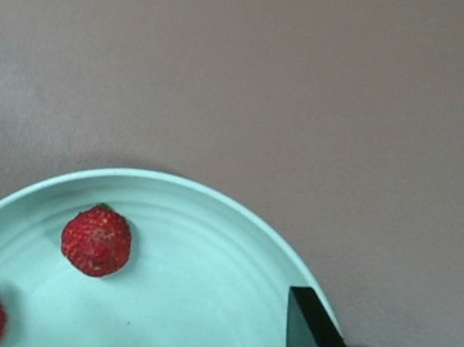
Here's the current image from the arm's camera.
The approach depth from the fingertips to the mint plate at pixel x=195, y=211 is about 6.8 cm.
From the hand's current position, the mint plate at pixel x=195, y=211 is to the right.
